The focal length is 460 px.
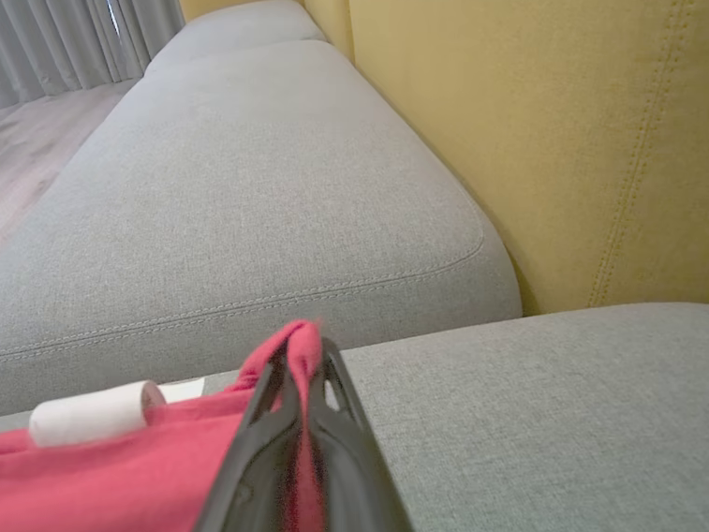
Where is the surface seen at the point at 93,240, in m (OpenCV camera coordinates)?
(-0.261, -0.027, 0.441)

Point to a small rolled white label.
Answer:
(94,412)

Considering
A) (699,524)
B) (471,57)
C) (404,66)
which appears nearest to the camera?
(699,524)

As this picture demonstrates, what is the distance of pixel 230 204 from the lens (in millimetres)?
463

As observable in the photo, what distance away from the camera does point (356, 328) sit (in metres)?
0.389

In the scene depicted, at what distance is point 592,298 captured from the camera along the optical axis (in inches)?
16.03

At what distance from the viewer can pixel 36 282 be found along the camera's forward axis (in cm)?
40.2

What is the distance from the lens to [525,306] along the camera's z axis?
1.531 feet

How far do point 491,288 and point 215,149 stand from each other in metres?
0.373

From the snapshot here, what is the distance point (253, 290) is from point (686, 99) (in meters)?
0.320

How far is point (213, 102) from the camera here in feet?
2.538

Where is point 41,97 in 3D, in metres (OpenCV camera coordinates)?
(-2.088, -1.136, 2.976)

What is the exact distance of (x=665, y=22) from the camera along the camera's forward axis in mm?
298

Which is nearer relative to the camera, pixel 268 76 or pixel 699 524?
pixel 699 524

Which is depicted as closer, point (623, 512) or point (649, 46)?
point (623, 512)

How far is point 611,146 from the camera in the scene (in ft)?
1.145

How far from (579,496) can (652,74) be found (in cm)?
26.1

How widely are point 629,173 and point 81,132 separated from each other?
7.868ft
